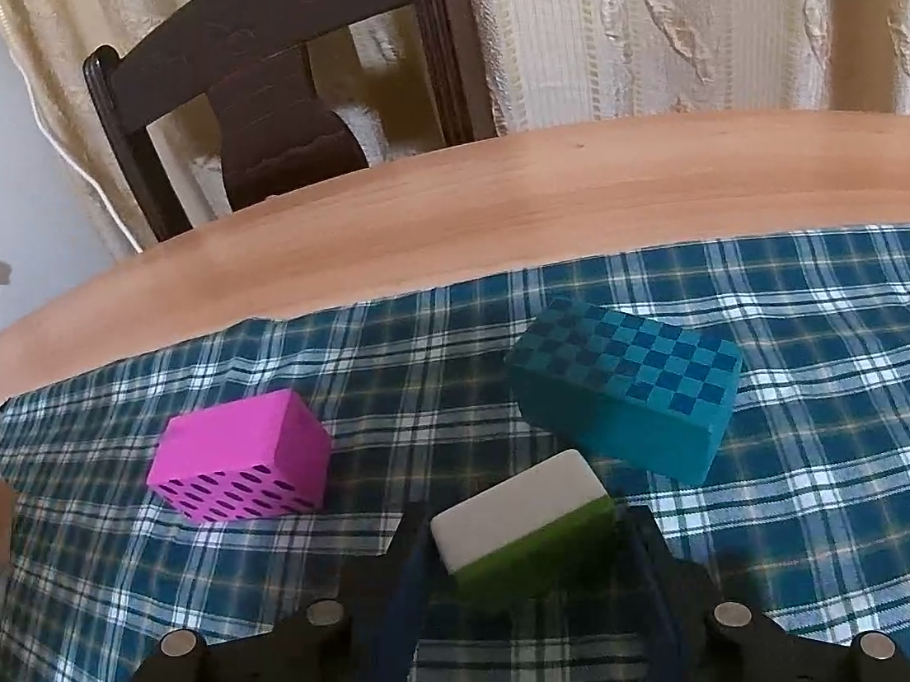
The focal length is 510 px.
From which side of the photo should a sideways-moving cover start so that the white-and-green block at (535, 530) stays visible longer than the magenta block at (242, 460), left or right?
[A] right
[B] left
B
If the teal checkered block at (636, 389) were exchanged with the magenta block at (242, 460), would the teal checkered block at (636, 389) have to travel rightward in the camera's view?
[A] yes
[B] no
B
As a diptych made by cutting this image in two, which panel shows the teal checkered block at (636, 389), right or left?
[A] right
[B] left
A
With y measured upward from the image's bottom edge, is the y of the teal checkered block at (636, 389) greater than the y of the white-and-green block at (535, 530)?
[A] yes
[B] no
A
